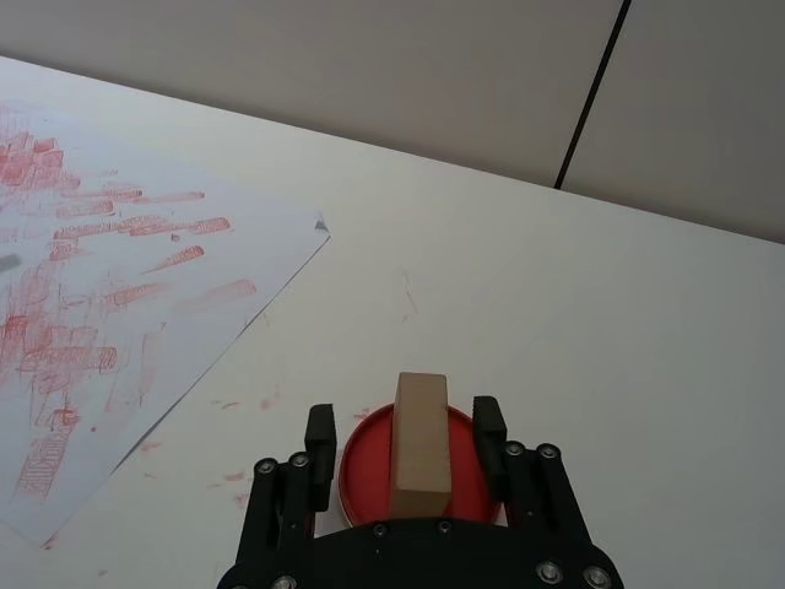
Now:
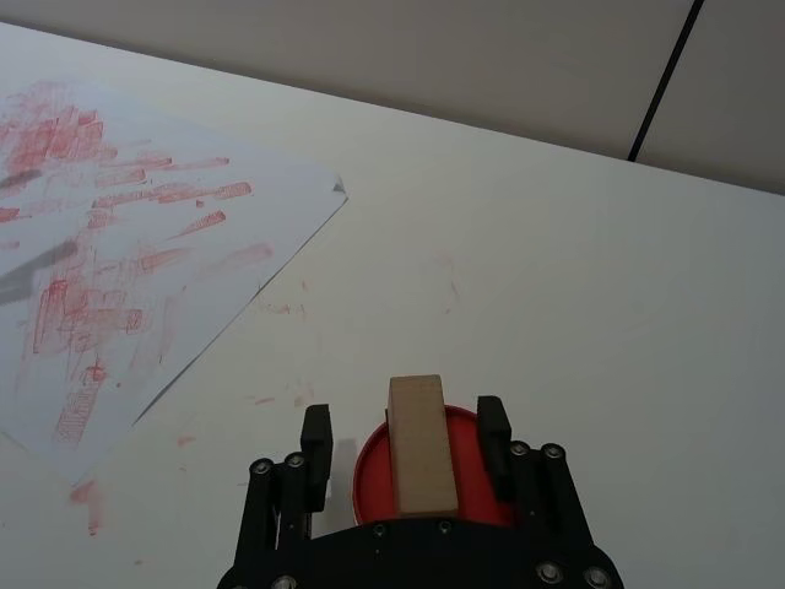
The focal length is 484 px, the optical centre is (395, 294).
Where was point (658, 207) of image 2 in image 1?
[581, 228]
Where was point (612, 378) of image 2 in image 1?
[555, 375]
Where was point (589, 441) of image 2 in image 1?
[539, 431]
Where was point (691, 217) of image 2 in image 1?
[609, 236]
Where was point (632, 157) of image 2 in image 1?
[558, 185]
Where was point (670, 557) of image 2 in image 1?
[616, 528]
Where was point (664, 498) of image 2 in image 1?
[607, 477]
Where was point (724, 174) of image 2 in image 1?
[632, 201]
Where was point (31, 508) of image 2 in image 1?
out of view
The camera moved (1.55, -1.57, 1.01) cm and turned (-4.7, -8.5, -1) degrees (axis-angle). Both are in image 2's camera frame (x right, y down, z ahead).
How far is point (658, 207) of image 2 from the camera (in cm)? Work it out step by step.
Same point in image 1: (581, 228)
Lens distortion: small
With the camera's turn undone = (581, 228) rotated by (4.7, 8.5, 1) degrees = (674, 185)
Disparity in y = 185 - 207 = -22 px
Pixels from centre = 185 - 294 = -109 px
Depth = (focal length * move down - pixels from centre * move ahead) / disparity = (484 * (-1.57) - (-109) * 1.01) / (-22) = (-759.88 - (-110.09)) / (-22) = -649.79 / (-22) = 29.5 cm
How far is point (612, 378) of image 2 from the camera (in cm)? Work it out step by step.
Same point in image 1: (555, 375)
Lens distortion: small
With the camera's turn undone = (555, 375) rotated by (4.7, 8.5, 1) degrees = (636, 342)
Disparity in y = 342 - 378 = -36 px
Pixels from centre = 342 - 294 = 48 px
Depth = (focal length * move down - pixels from centre * move ahead) / disparity = (484 * (-1.57) - 48 * 1.01) / (-36) = (-759.88 - 48.48) / (-36) = -808.36 / (-36) = 22.5 cm
